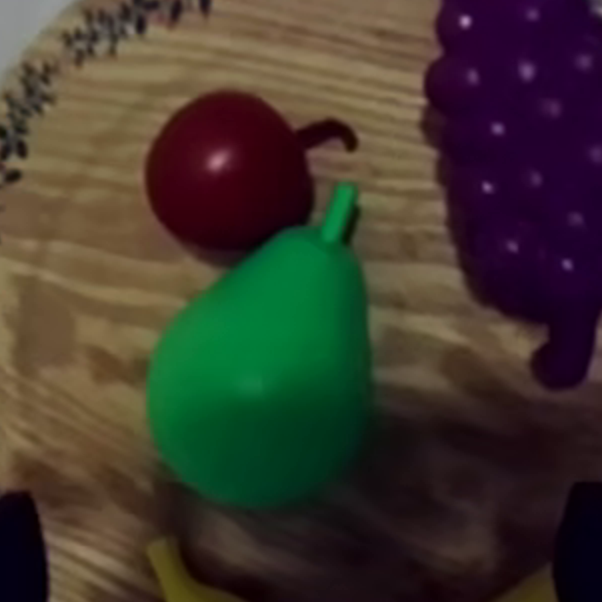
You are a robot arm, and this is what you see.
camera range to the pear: 8 inches
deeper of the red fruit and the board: the board
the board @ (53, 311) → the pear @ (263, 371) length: 5 inches
